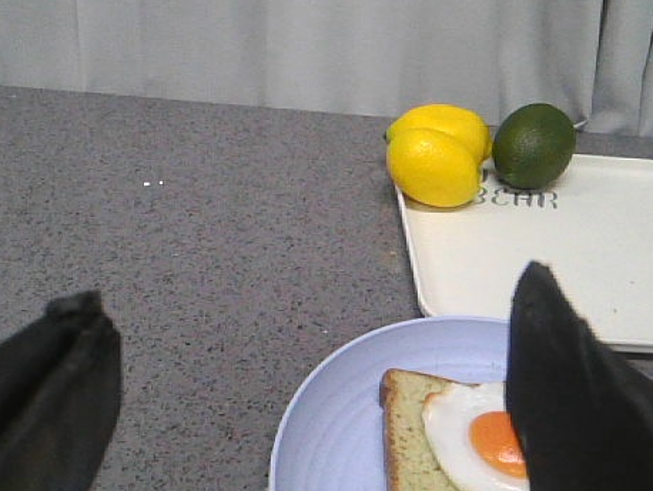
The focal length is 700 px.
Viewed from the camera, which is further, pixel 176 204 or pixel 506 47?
pixel 506 47

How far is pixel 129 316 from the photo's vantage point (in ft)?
1.415

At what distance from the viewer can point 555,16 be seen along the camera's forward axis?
67.3cm

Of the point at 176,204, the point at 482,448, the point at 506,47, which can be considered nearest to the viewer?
the point at 482,448

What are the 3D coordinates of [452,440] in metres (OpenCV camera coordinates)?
(0.058, 0.089, 0.332)

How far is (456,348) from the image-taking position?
1.332 feet

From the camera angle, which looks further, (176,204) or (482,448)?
(176,204)

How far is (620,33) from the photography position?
0.674 meters

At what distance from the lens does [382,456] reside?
357 mm

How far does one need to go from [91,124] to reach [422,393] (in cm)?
43.5

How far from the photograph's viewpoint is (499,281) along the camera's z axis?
488mm

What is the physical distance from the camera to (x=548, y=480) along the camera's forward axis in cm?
10.0

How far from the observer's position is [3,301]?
0.435 metres

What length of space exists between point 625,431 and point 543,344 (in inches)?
0.79

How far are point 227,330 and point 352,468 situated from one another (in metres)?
0.121

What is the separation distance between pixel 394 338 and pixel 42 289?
0.224m

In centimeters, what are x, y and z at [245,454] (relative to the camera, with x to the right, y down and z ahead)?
(-4.0, 10.2, 35.5)

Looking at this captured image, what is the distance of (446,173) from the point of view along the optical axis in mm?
533

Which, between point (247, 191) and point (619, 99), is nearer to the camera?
point (247, 191)

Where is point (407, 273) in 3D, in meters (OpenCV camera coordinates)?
(0.057, 0.019, 0.493)

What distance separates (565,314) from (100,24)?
663mm

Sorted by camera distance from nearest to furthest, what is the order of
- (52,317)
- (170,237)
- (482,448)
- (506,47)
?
(52,317) < (482,448) < (170,237) < (506,47)

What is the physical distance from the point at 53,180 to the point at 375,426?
341 millimetres
